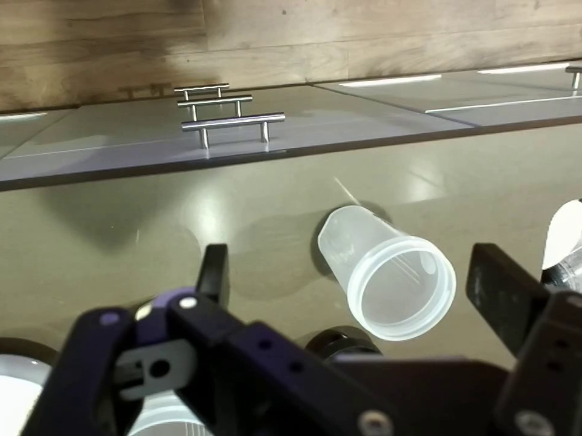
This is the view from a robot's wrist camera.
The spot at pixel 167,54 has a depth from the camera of 1.253 metres.
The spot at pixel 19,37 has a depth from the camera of 1.131 metres.
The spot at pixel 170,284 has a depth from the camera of 0.462 metres.
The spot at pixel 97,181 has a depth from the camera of 0.412 metres.
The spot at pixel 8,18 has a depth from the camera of 1.109 metres.
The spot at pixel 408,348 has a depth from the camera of 0.586 metres.
